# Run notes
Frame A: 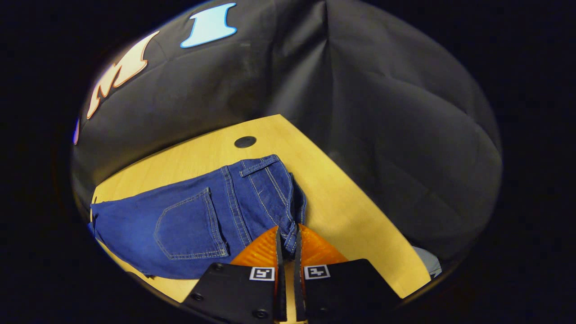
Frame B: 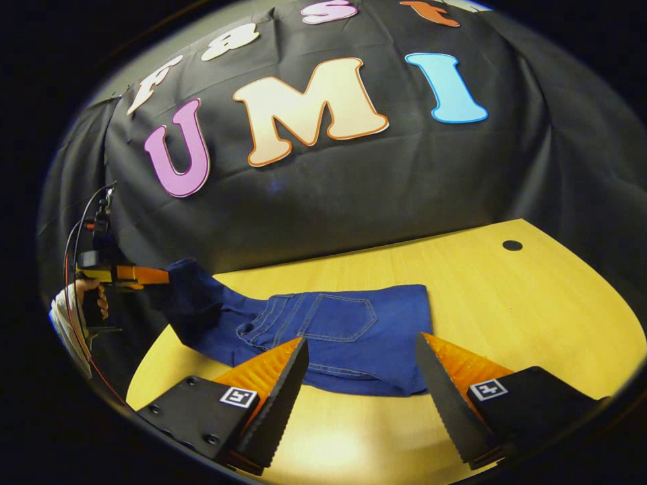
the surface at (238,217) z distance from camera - 63.1 cm
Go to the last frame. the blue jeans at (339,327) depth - 34.0 cm
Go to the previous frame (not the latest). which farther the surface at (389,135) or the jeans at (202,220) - the surface at (389,135)
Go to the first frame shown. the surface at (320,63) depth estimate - 36.4 cm
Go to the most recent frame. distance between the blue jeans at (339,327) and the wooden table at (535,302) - 36.1 cm
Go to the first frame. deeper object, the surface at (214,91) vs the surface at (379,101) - the surface at (379,101)
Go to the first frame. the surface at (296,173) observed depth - 22.4 cm
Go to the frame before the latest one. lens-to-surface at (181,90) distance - 23.4 cm
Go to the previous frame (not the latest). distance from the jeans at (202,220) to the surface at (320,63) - 55.9 cm
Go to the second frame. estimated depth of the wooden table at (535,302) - 22.5 cm
